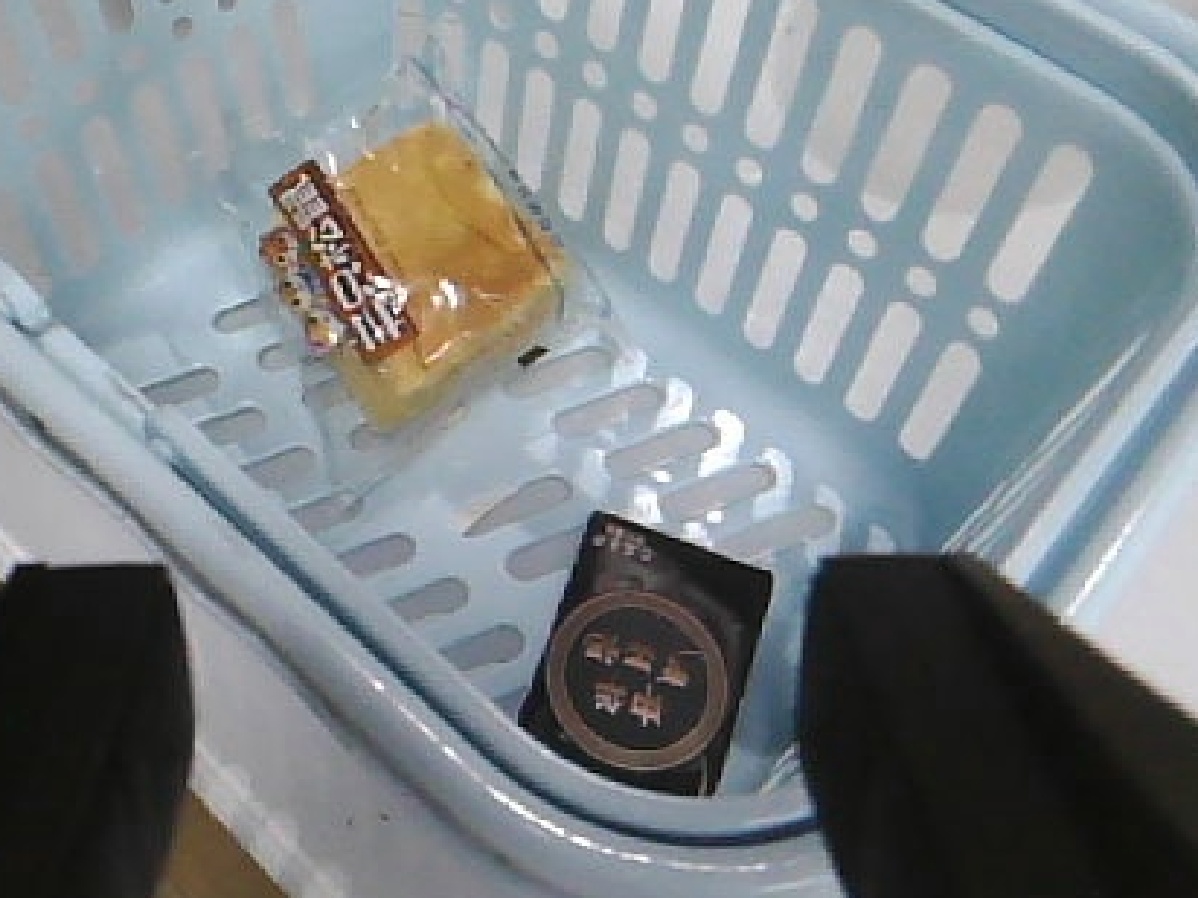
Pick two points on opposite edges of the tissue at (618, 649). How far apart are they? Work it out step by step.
Real size ≈ 5.3 cm
Edge pixels: (550, 625), (742, 694)
Size in the image = √((742 - 550)² + (694 - 625)²) = 204 px
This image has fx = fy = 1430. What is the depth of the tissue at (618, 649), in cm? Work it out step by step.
Distance = focal length · real size / size in the image = 1430 · 5.3 / 204 = 37.2 cm
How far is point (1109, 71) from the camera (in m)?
0.314
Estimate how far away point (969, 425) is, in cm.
39.6
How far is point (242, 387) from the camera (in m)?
0.459
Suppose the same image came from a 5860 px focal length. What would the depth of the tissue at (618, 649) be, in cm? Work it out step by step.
Distance = focal length · real size / size in the image = 5860 · 5.3 / 204 = 152.2 cm
